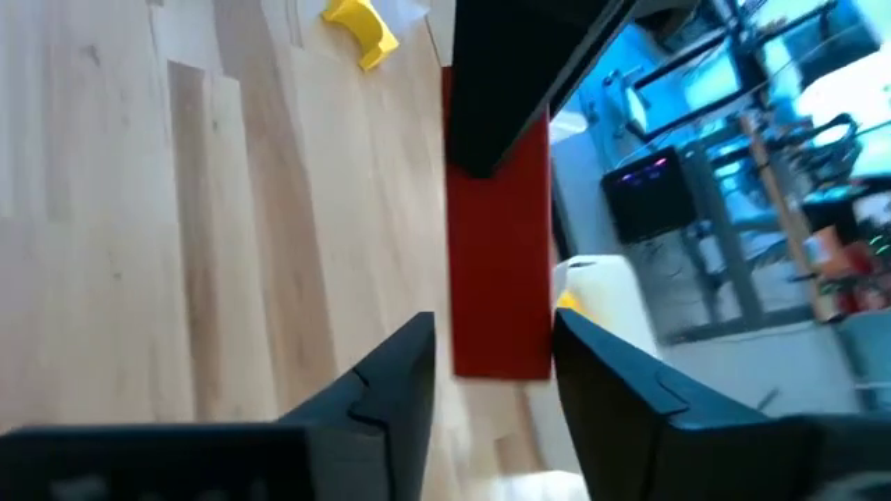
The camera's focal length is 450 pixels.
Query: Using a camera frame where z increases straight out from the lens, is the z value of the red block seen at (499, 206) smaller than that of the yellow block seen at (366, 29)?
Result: Yes.
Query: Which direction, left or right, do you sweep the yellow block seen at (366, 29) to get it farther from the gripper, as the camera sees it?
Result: Left.
